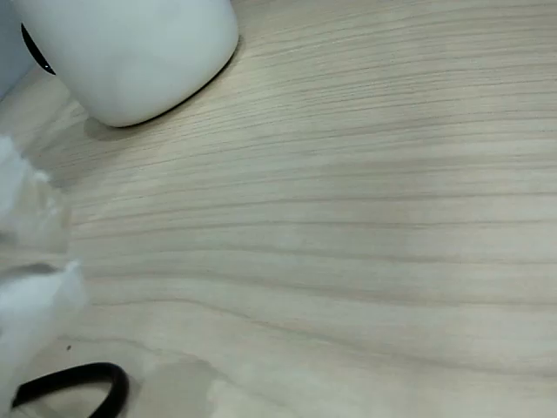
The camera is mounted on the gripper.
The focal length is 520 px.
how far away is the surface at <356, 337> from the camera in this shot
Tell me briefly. I'd say 9.5 cm.
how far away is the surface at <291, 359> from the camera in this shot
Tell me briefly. I'd say 9.8 cm.
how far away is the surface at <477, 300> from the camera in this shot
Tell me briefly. I'd say 9.0 cm.
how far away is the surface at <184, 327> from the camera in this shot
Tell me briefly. I'd say 11.5 cm.
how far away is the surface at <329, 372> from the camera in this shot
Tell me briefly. I'd say 9.2 cm.
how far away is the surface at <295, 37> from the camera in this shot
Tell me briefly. I'd say 20.1 cm.
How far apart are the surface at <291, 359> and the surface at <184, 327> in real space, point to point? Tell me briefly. I'd say 3.0 cm.
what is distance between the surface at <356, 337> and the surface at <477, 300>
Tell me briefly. 2.4 cm
